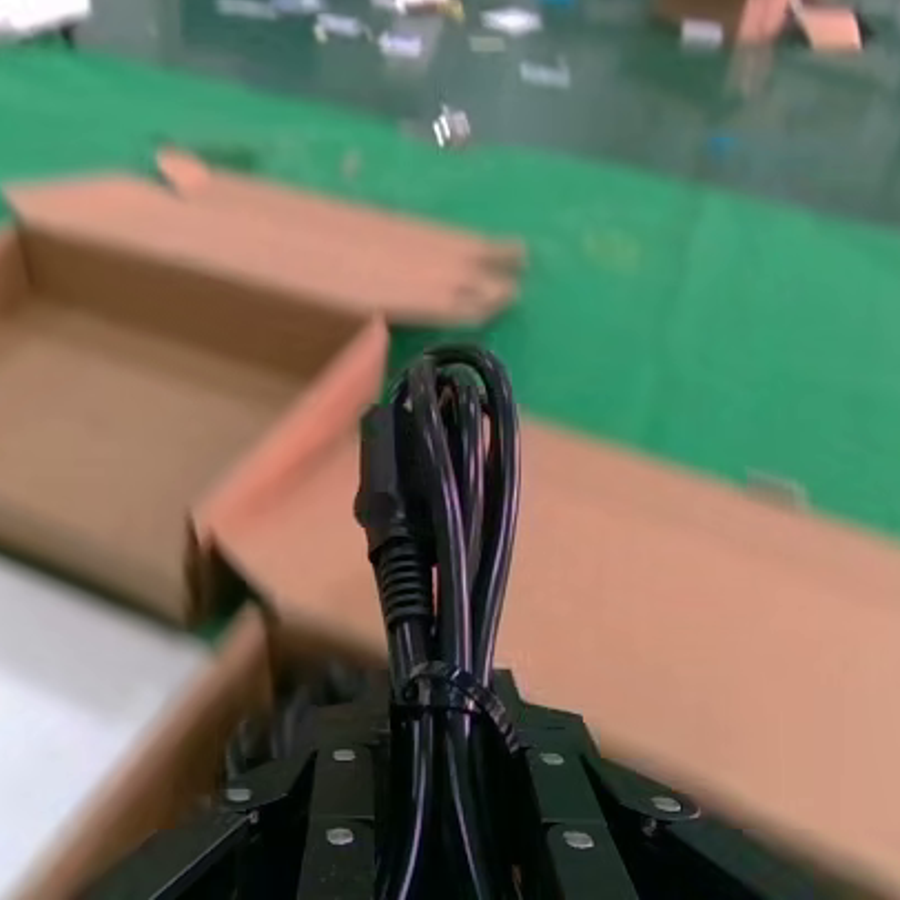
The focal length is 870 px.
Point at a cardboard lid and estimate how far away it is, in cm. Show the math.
Pixel: (355, 267)
Endpoints: (43, 182), (512, 298)
Span in the image = √((512 − 43)² + (298 − 182)²) = 483 px
Actual span ≈ 32.5 cm
Distance from the camera = focal length × actual span ÷ span in the image = 870 × 32.5 ÷ 483 = 58.5 cm
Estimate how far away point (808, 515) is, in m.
0.427
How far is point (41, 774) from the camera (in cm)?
29.6
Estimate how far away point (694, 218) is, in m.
0.715
